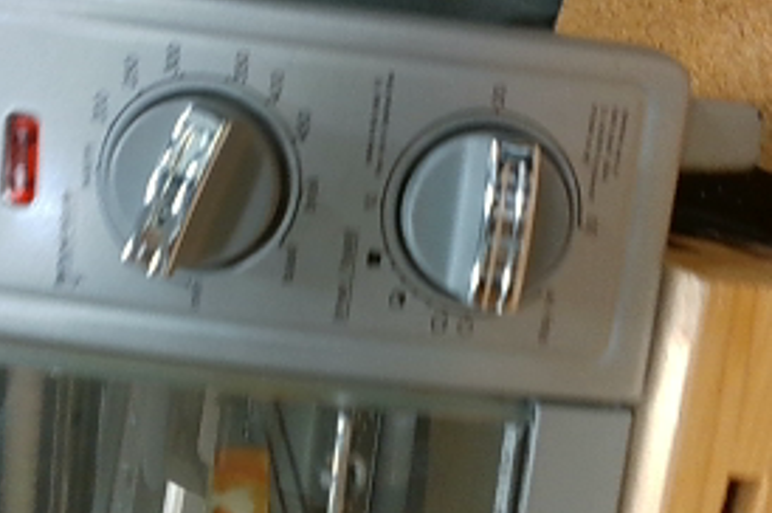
The temperature knob @ (198, 162) measures 4.1 centimeters across.
